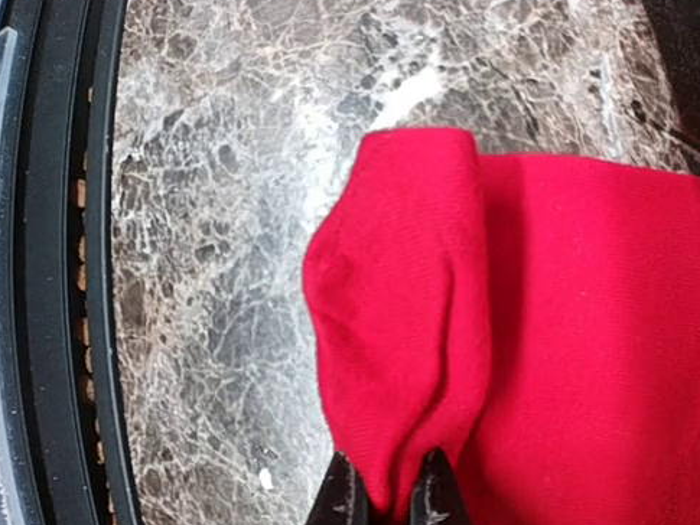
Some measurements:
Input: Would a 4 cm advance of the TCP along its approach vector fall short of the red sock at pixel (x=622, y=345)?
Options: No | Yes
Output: No
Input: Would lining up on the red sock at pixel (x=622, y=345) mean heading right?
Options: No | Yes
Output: Yes
